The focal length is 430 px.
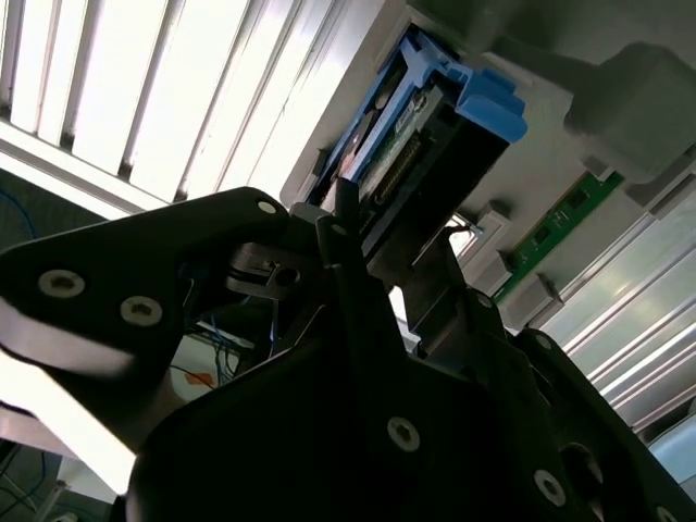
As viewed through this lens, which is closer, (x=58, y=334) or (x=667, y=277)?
(x=58, y=334)

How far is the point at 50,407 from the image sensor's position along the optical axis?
0.067 metres

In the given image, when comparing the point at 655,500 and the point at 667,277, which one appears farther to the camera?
the point at 667,277

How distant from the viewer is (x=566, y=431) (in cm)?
9.7

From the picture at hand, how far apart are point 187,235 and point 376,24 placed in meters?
0.190

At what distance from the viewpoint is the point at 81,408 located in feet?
0.205

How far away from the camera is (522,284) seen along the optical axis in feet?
0.986

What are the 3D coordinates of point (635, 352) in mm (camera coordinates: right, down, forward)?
(232, 76, 342)

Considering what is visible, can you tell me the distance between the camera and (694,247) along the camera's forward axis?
0.290 metres

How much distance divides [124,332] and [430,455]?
5.0cm

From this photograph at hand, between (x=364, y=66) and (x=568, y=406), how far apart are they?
7.95 inches

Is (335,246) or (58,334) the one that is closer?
(58,334)

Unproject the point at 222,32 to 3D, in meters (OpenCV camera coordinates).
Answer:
(-0.070, -0.128, 0.241)

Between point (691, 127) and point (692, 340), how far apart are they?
0.300m

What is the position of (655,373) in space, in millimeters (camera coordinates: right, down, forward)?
(256, 96, 353)

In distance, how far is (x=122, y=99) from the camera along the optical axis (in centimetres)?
26.5

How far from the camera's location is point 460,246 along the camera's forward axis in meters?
0.282

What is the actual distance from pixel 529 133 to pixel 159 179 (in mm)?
239

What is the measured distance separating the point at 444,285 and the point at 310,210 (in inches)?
1.81

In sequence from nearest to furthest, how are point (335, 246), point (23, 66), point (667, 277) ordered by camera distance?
point (335, 246) → point (23, 66) → point (667, 277)

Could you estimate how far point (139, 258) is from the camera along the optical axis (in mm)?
77

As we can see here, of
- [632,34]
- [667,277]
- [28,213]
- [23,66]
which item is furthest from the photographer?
[28,213]

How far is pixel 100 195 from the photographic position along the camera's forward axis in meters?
0.302
